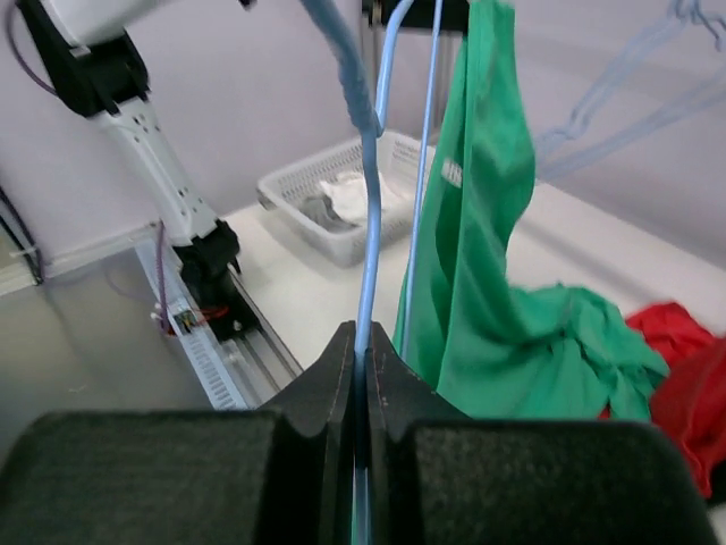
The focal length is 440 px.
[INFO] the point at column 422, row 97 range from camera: 116.8 centimeters.
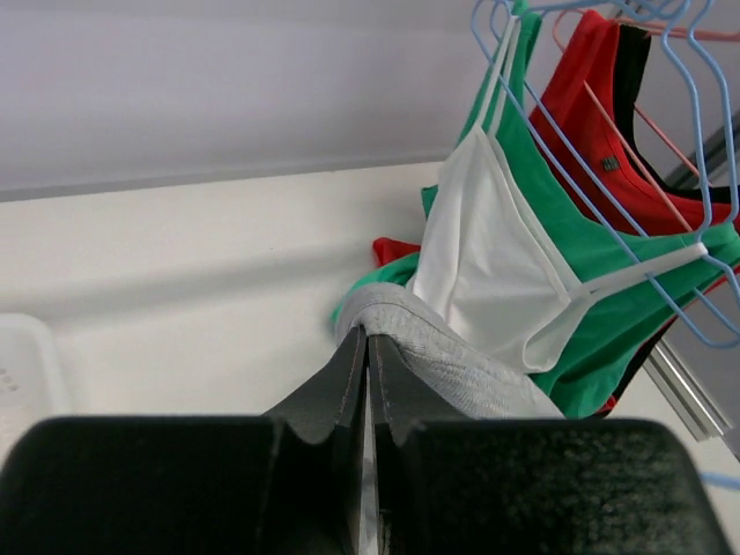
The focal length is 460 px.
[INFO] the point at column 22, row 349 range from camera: 39.6 centimeters.
